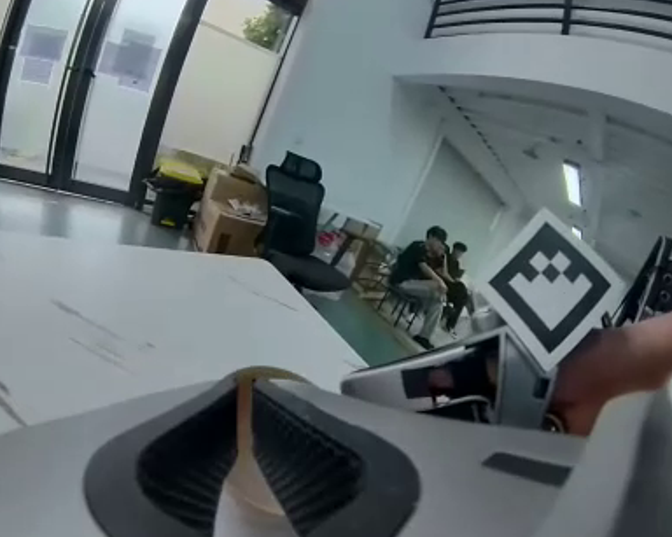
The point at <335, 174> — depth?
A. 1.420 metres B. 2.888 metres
B. 2.888 metres
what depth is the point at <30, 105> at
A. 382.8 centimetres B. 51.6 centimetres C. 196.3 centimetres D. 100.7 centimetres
D. 100.7 centimetres
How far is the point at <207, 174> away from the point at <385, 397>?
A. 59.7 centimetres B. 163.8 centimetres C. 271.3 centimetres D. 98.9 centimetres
C. 271.3 centimetres
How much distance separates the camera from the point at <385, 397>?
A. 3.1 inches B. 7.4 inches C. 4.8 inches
B. 7.4 inches
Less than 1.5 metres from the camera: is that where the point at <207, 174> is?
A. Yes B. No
B. No
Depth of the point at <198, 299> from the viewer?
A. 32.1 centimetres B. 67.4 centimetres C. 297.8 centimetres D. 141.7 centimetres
A. 32.1 centimetres
